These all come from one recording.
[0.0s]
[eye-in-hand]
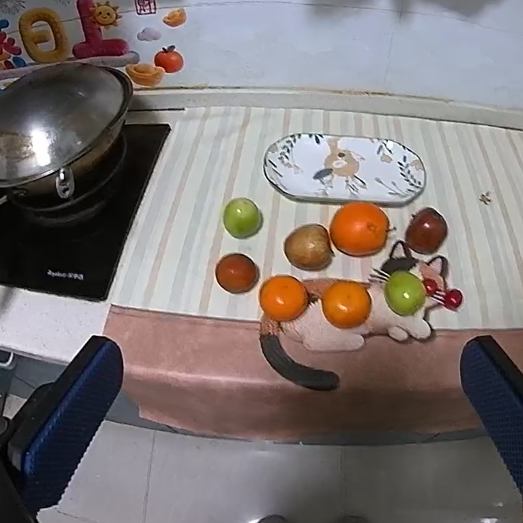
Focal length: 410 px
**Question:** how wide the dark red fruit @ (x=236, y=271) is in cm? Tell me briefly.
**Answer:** Maybe 6.0 cm.

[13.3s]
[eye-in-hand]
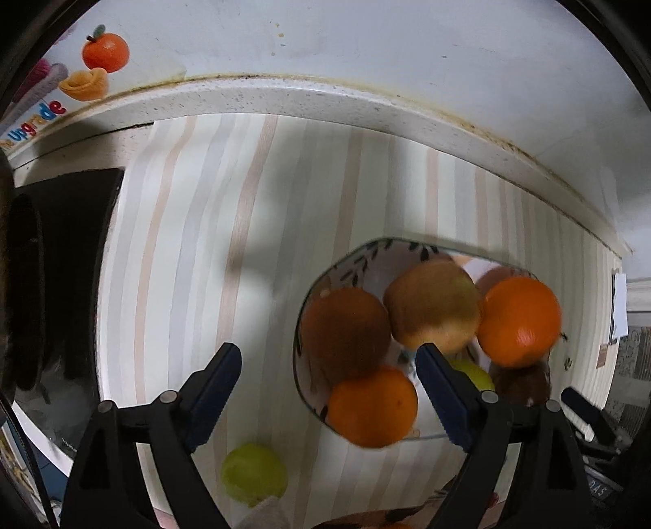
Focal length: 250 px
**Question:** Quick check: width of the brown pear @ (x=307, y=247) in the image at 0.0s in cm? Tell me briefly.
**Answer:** Maybe 6.9 cm.

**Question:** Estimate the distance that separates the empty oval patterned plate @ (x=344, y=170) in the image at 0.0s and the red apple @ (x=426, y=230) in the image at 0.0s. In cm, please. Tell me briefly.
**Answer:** About 20.0 cm, straight-line.

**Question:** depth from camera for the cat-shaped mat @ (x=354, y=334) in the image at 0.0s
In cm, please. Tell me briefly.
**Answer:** 53.2 cm.

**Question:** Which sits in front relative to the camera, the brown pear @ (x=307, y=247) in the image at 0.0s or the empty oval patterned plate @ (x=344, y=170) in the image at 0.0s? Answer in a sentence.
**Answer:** That would be the brown pear.

